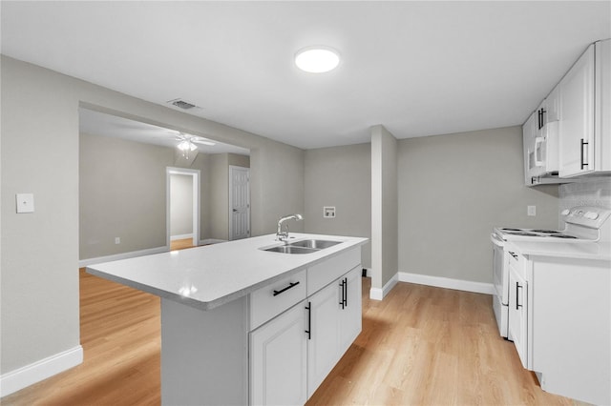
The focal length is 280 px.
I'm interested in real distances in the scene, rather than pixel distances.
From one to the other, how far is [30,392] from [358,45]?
3.16 meters

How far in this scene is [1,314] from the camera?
1.85 m

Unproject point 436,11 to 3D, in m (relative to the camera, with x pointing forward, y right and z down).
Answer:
(1.48, 0.70, -1.01)

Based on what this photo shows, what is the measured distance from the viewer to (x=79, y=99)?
2.27 metres

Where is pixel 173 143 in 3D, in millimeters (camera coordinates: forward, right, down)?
(5930, -2802, -1264)

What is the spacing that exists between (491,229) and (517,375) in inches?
89.3

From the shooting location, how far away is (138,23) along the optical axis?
159 centimetres

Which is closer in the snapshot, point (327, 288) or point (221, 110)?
point (327, 288)

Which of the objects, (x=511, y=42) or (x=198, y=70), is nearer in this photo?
(x=511, y=42)

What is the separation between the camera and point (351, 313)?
2.33m

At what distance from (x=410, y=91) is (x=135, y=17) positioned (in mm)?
2172

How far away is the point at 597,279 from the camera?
1.71 metres

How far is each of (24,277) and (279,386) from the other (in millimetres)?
1948

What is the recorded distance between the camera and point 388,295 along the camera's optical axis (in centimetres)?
376

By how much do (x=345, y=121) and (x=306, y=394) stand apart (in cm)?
292

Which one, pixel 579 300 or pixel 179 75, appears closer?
pixel 579 300

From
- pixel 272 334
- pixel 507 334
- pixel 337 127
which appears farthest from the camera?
pixel 337 127

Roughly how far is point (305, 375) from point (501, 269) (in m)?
2.10

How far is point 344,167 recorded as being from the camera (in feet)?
16.4

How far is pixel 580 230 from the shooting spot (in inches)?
102

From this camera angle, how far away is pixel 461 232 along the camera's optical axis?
13.2 ft

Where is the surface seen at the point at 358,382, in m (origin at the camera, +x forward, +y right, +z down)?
(1.95, 0.37, 1.26)

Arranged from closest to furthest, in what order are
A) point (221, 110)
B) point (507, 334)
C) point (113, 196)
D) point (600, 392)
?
1. point (600, 392)
2. point (507, 334)
3. point (221, 110)
4. point (113, 196)
